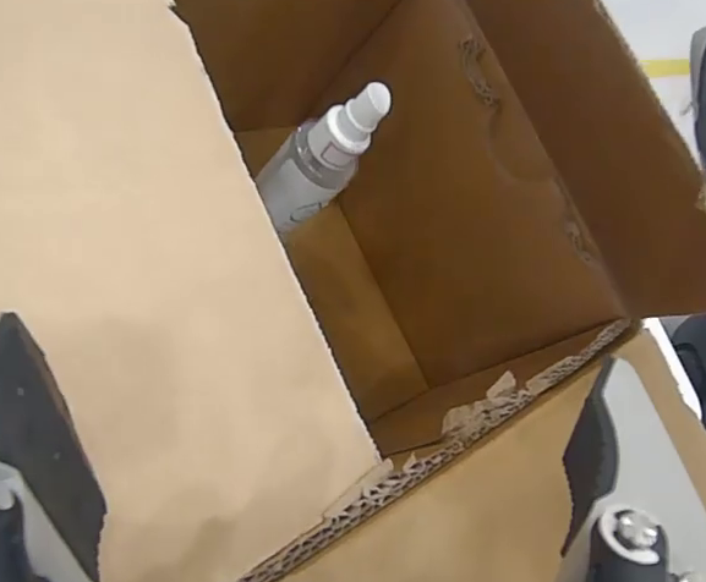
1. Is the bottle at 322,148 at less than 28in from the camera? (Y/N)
Y.
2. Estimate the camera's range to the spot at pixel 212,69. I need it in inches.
Somewhere near 12.7in.
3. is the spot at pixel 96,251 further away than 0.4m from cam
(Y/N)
N.
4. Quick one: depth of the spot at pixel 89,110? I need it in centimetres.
16.6cm, roughly.
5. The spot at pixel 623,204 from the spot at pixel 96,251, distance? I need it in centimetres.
They're about 24.0cm apart.
